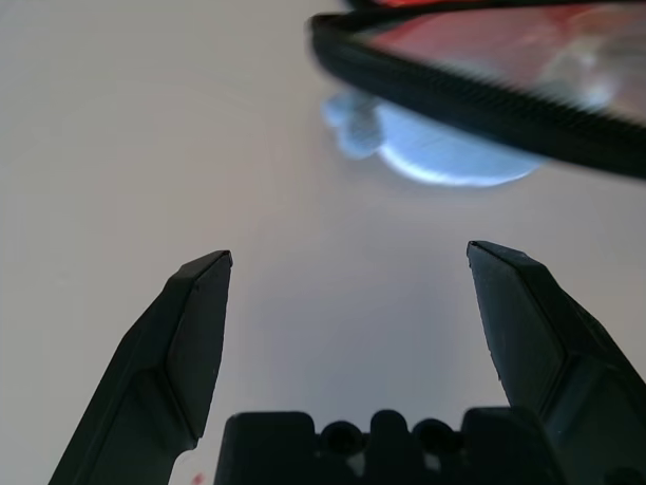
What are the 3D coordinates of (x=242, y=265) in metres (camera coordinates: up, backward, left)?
(-0.012, -0.218, 0.042)

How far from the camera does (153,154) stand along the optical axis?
0.831 feet

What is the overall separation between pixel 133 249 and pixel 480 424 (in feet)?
0.713

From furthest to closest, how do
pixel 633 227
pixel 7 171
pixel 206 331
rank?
pixel 7 171 > pixel 633 227 > pixel 206 331

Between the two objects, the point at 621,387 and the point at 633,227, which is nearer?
the point at 621,387

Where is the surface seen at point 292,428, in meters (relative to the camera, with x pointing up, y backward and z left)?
(-0.028, -0.063, 0.005)

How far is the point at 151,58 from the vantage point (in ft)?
0.918

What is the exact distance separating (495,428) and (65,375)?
228 mm

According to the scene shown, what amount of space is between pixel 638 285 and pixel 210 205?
210 millimetres

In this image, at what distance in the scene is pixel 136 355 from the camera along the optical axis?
0.078 m

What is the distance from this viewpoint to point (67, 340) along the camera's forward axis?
0.223 meters

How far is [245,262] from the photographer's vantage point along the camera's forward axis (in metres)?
0.218

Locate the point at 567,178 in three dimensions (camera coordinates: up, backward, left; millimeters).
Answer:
(31, -199, -117)

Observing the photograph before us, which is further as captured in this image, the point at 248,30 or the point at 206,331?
the point at 248,30

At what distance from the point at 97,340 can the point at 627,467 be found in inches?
9.01

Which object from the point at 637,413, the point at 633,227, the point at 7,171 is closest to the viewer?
the point at 637,413

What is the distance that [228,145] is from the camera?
245 millimetres

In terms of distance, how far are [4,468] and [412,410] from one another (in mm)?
205

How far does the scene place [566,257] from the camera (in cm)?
18.8

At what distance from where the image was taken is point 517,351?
0.305ft

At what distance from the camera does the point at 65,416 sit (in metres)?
0.209

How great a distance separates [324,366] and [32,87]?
28.5 centimetres
